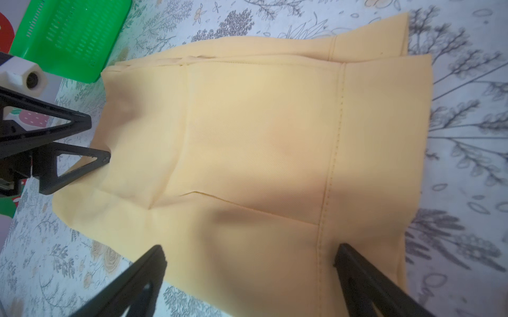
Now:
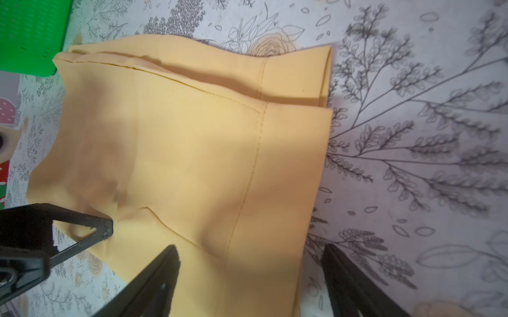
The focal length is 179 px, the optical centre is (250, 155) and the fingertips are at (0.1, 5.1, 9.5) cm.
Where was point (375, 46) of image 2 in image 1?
[429, 39]
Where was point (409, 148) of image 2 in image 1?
[477, 125]
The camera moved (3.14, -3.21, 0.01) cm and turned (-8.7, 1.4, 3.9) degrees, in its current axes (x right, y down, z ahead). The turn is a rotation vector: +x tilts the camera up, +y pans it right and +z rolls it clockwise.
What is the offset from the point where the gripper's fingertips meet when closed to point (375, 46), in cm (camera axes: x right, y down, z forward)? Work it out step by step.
Match in image 1: (429, 39)
Lens distortion: small
Corrected for the turn = (429, 39) rotated by (8.7, -1.4, -3.9) degrees = (432, -14)
Parallax in y = -14 − 46 = -60 px
Pixels from centre = -14 − 155 = -169 px
Depth = (focal length × move down − pixels from centre × move ahead) / parallax = (179 × (-3.21) − (-169) × 0.01) / (-60) = (-574.59 − (-1.69)) / (-60) = -572.9 / (-60) = 9.5 cm
Right of the camera ≈ 6.7 cm
Down from the camera ≈ -5.4 cm
Offset = (right, down, depth) − fingertips = (6.7, -5.4, 9.5) − (0.1, 5.1, 9.5) = (6.6, -10.5, 0.0) cm
Would closing now pinch that exact spot? no
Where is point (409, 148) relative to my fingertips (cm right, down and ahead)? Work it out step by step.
Match in image 1: (477, 125)
Lens distortion: small
Corrected for the turn = (477, 125) rotated by (8.7, -1.4, -3.9) degrees = (472, 82)
Parallax in y = 82 − 148 = -66 px
Pixels from centre = 82 − 155 = -73 px
Depth = (focal length × move down − pixels from centre × move ahead) / parallax = (179 × (-3.21) − (-73) × 0.01) / (-66) = (-574.59 − (-0.73)) / (-66) = -573.86 / (-66) = 8.7 cm
Right of the camera = (x − centre x) × depth / focal length = (409 − 250) × 8.7 / 179 = 7.7 cm
Down from the camera = (y − centre y) × depth / focal length = (148 − 155) × 8.7 / 179 = -0.3 cm
Offset = (right, down, depth) − fingertips = (7.7, -0.3, 8.7) − (0.1, 5.1, 9.5) = (7.6, -5.4, -0.8) cm
Would closing now pinch that exact spot? no
